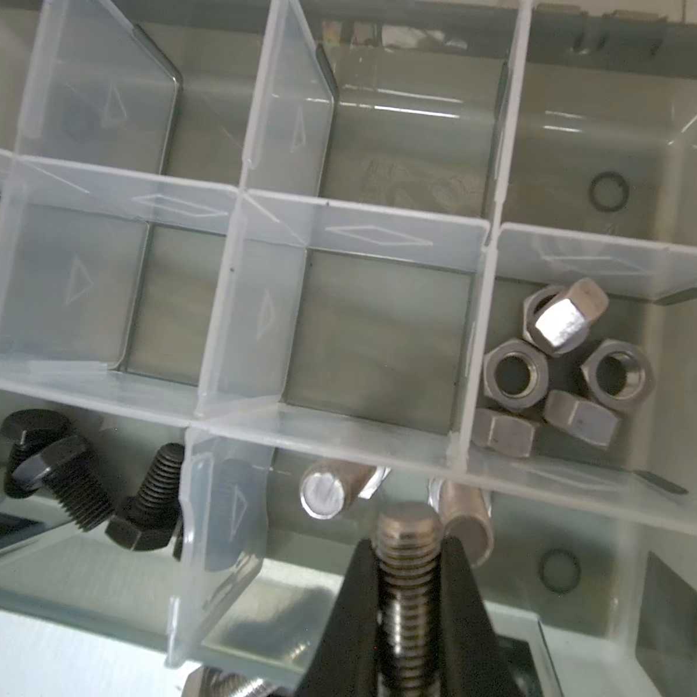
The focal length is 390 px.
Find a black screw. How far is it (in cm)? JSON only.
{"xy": [57, 468], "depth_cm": 14.9}
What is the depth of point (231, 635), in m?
0.12
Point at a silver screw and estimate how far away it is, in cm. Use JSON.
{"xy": [409, 528], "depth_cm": 7.9}
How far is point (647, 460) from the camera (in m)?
0.15
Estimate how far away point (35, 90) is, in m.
0.12
